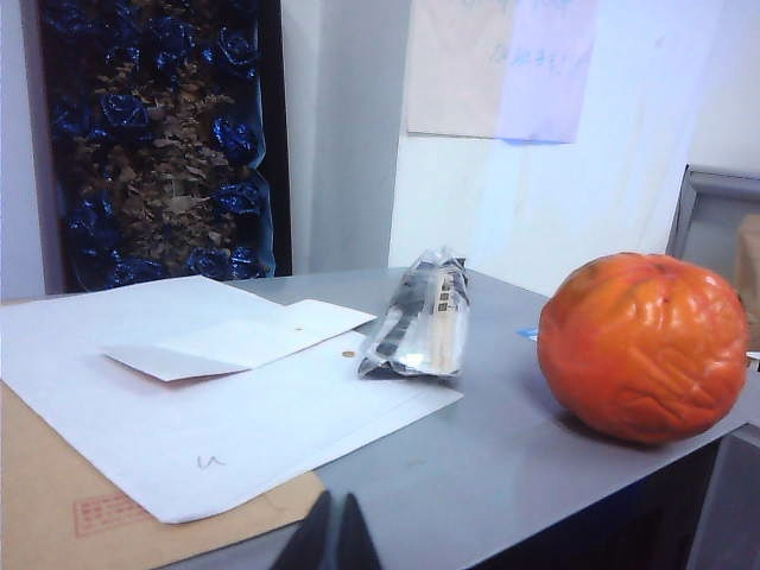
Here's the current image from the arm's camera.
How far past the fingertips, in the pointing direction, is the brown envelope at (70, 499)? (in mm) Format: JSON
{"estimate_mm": 38}
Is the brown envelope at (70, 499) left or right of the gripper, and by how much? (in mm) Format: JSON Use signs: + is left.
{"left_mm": 80}
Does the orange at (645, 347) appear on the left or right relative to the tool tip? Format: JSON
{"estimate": "right"}
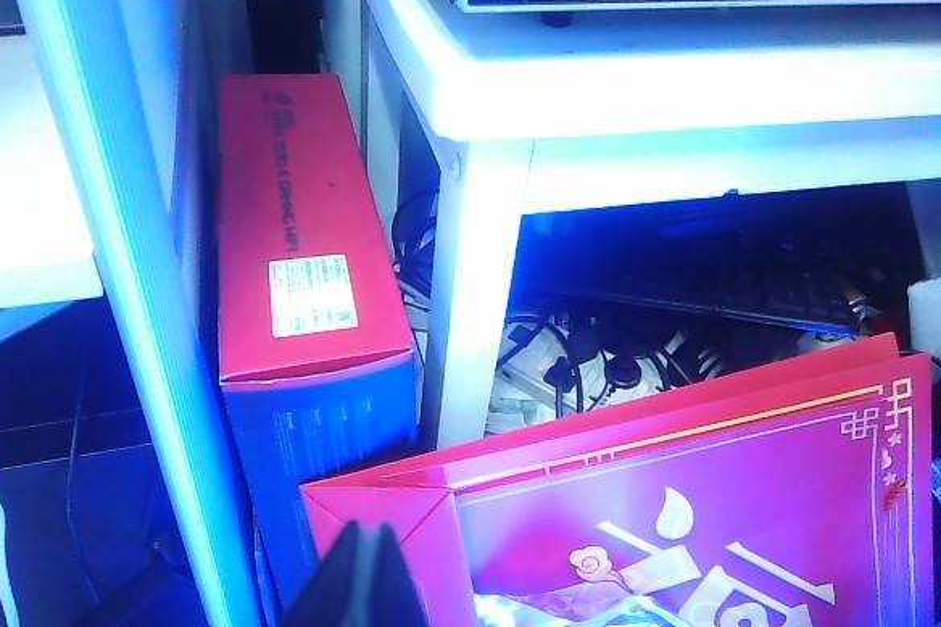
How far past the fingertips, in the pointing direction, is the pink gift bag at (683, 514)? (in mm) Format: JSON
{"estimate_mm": 257}
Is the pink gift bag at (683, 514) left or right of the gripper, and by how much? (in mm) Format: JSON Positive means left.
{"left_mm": -160}
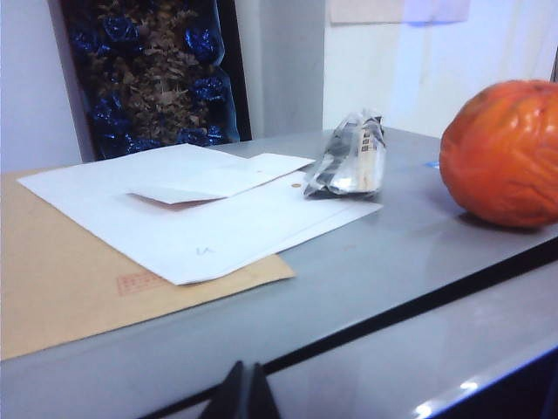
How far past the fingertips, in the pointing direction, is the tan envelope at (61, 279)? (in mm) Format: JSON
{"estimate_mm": 62}
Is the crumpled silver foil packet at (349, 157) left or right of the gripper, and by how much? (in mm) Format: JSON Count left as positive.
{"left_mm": -55}
